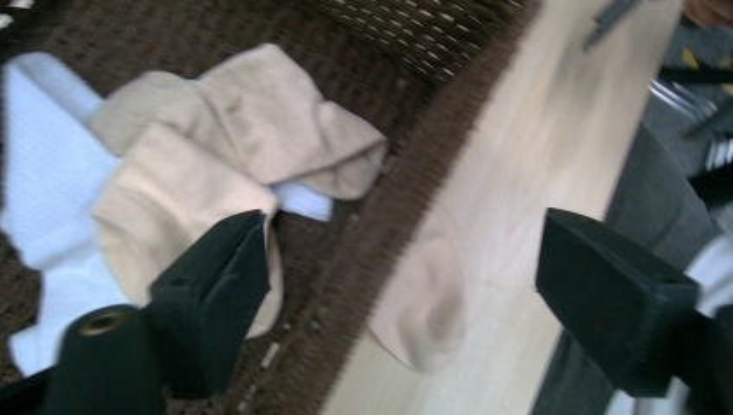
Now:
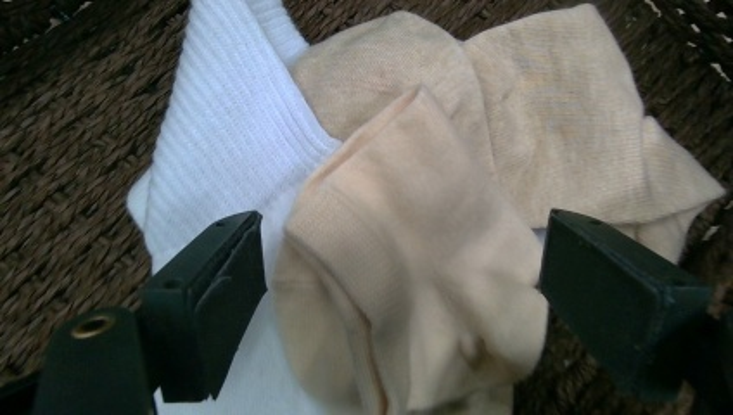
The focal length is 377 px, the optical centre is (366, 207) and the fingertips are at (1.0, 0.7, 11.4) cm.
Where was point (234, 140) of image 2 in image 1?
[57, 172]
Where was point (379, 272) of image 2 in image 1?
[153, 227]
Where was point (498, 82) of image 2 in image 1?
[222, 102]
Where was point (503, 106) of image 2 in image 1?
[232, 115]
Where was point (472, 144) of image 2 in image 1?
[208, 143]
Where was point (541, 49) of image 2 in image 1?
[249, 76]
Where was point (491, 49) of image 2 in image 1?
[216, 82]
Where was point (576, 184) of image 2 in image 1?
[287, 152]
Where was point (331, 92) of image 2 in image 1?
[111, 131]
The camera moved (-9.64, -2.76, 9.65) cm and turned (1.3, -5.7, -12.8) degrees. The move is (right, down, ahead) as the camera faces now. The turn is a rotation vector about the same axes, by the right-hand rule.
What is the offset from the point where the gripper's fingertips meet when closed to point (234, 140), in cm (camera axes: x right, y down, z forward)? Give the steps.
Match in image 1: (57, 172)
Lens distortion: small
Without the rotation = (57, 172) rotated by (-1.3, 5.7, 12.8) degrees = (129, 124)
Disparity in x = 129 − 234 = -105 px
Pixels from centre = 129 − 366 = -237 px
Depth = (focal length × move right − pixels from centre × move ahead) / disparity = (377 × (-9.64) − (-237) × 9.65) / (-105) = (-3634.28 − (-2287.05)) / (-105) = -1347.23 / (-105) = 12.8 cm
Right of the camera = (x − centre x) × depth / focal length = (234 − 366) × 12.8 / 377 = -4.5 cm
Down from the camera = (y − centre y) × depth / focal length = (140 − 207) × 12.8 / 377 = -2.3 cm
Offset = (right, down, depth) − fingertips = (-4.5, -2.3, 12.8) − (1.0, 0.7, 11.4) = (-5.5, -3.0, 1.4) cm
Would the fingertips close on that exact spot? no
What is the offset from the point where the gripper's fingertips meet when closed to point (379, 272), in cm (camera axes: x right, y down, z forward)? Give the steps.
Match in image 1: (153, 227)
Lens distortion: small
Without the rotation = (153, 227) rotated by (-1.3, 5.7, 12.8) degrees = (200, 193)
Disparity in x = 200 − 379 = -179 px
Pixels from centre = 200 − 366 = -166 px
Depth = (focal length × move right − pixels from centre × move ahead) / disparity = (377 × (-9.64) − (-166) × 9.65) / (-179) = (-3634.28 − (-1601.9)) / (-179) = -2032.38 / (-179) = 11.4 cm
Right of the camera = (x − centre x) × depth / focal length = (379 − 366) × 11.4 / 377 = 0.4 cm
Down from the camera = (y − centre y) × depth / focal length = (272 − 207) × 11.4 / 377 = 2.0 cm
Offset = (right, down, depth) − fingertips = (0.4, 2.0, 11.4) − (1.0, 0.7, 11.4) = (-0.6, 1.3, 0.0) cm
Would the fingertips close on that exact spot? maybe
